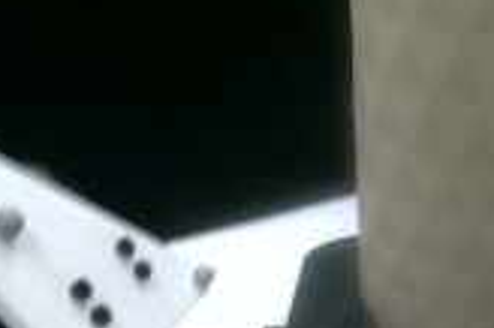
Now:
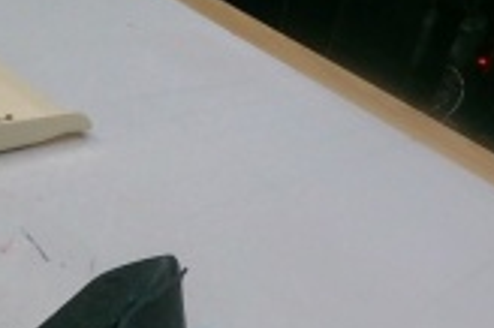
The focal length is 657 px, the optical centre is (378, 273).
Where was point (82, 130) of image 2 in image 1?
out of view
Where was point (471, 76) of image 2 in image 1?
out of view
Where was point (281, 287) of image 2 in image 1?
out of view
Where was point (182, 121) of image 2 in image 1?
out of view
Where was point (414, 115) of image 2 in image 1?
out of view
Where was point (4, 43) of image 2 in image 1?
out of view
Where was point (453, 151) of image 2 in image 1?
out of view
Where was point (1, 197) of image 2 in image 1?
out of view
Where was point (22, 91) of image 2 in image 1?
out of view
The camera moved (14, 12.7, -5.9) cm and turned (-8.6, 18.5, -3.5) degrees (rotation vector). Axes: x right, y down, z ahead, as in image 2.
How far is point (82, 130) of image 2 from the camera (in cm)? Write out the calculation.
In image 1: out of view, so can't triangulate
Estimated depth ~ 36.2 cm
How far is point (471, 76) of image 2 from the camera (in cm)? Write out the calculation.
In image 1: out of view, so can't triangulate
Estimated depth ~ 206.4 cm
